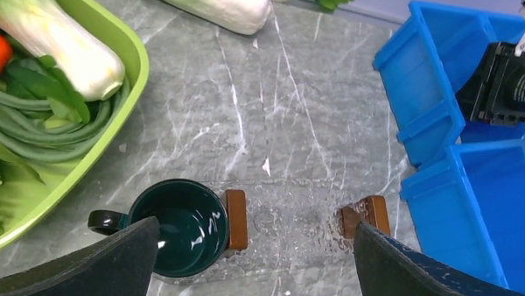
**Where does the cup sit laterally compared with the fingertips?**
2.8 in left.

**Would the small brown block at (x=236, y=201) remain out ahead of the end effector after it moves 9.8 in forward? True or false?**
False.

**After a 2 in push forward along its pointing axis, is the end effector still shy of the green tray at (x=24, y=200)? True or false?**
True.

